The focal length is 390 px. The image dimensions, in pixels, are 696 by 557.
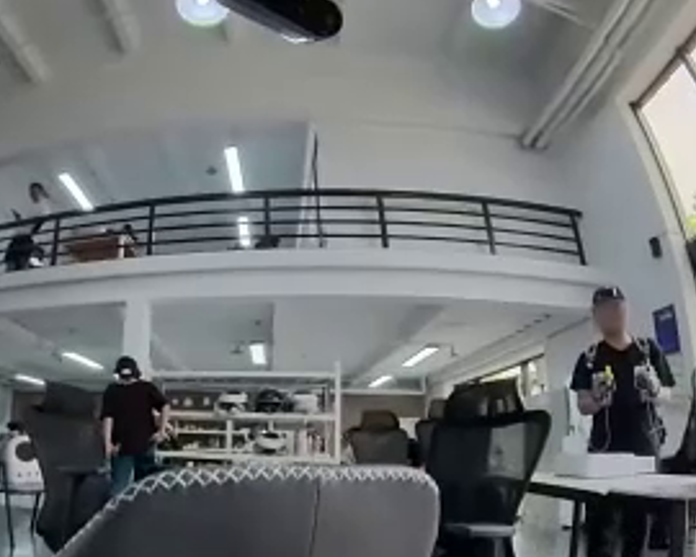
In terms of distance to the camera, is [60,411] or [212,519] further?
[60,411]

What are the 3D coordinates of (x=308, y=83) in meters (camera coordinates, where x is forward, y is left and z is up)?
(4.047, 0.294, 1.962)

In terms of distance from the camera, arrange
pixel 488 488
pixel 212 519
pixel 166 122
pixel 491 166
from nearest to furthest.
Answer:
1. pixel 212 519
2. pixel 488 488
3. pixel 166 122
4. pixel 491 166

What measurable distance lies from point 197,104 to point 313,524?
4286mm

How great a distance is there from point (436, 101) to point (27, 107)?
14.032 feet

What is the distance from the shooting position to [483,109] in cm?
439.3

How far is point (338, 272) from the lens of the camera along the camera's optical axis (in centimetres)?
329.3

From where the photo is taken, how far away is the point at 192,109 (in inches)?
148.25

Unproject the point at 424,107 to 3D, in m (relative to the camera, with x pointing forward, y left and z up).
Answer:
(4.279, -0.825, 1.732)

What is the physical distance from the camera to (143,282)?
3.06 meters

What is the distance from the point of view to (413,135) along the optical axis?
4.27 metres

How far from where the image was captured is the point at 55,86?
11.259ft

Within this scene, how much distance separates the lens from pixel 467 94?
436.4 cm

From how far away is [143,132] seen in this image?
3.72 metres

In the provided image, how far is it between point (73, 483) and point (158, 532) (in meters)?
1.24

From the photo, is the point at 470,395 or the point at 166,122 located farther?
the point at 166,122

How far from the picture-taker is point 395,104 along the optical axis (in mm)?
4223

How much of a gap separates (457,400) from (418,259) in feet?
6.65

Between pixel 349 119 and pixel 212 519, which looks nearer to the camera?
pixel 212 519

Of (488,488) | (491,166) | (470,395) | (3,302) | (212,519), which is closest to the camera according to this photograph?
(212,519)

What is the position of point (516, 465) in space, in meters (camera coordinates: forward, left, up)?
(1.131, -0.534, -0.511)

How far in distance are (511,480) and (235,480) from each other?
1.16m

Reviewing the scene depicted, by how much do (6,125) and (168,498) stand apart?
5039 mm
